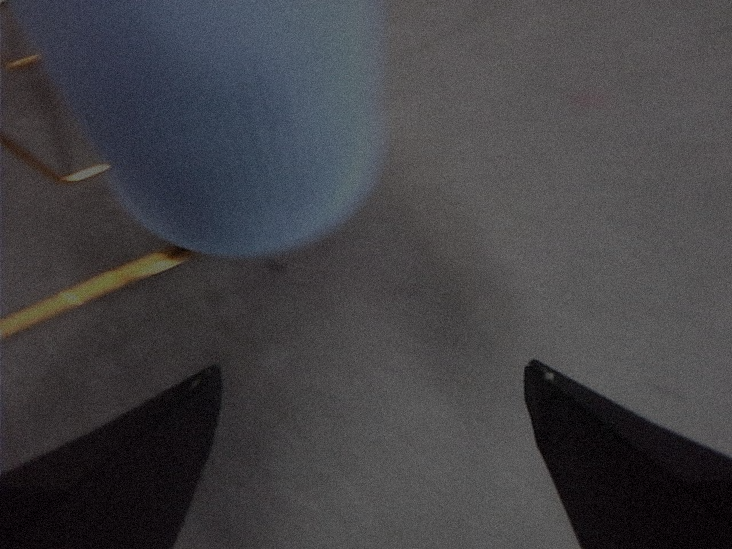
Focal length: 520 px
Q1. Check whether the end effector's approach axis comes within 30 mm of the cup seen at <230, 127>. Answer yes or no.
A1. no

